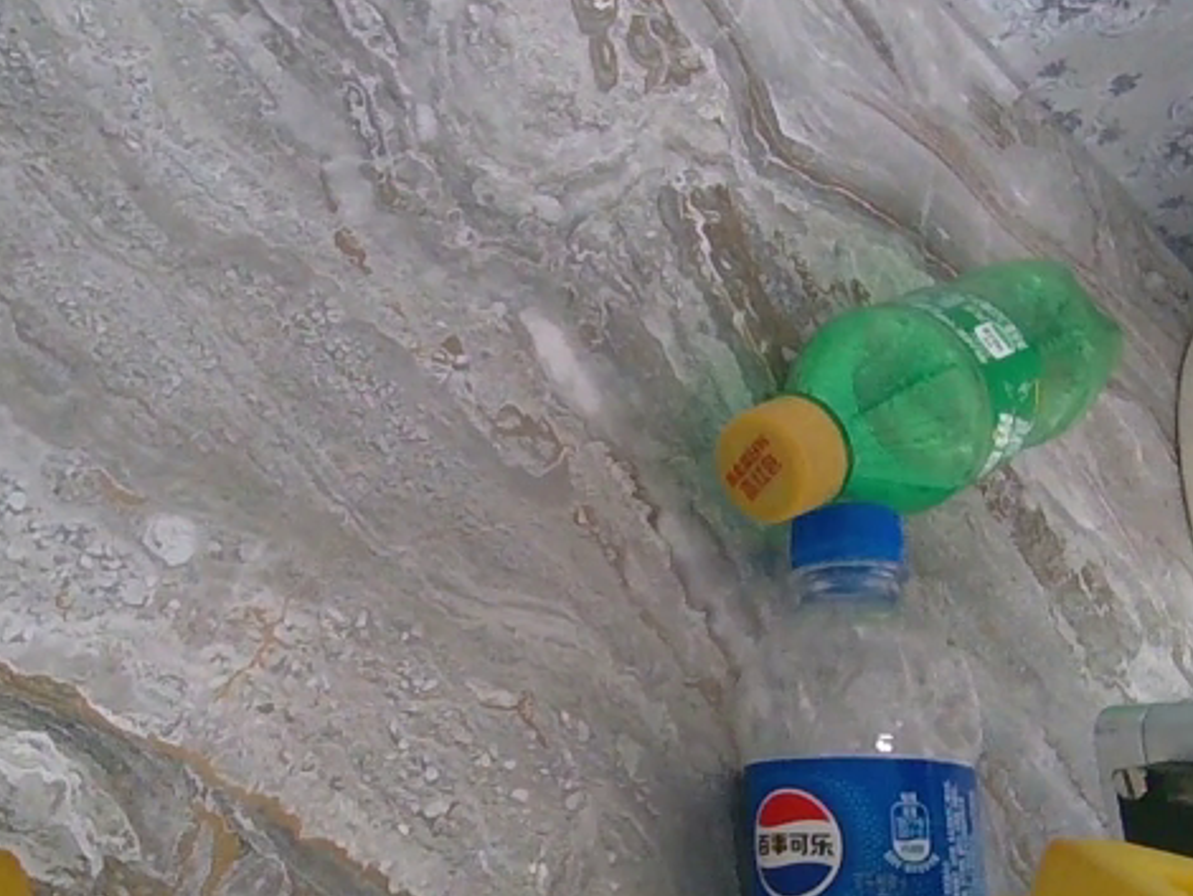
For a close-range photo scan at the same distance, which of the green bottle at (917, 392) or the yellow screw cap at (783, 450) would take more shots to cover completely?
The green bottle
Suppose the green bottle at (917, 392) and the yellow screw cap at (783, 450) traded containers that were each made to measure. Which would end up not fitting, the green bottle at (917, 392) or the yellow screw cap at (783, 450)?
The green bottle
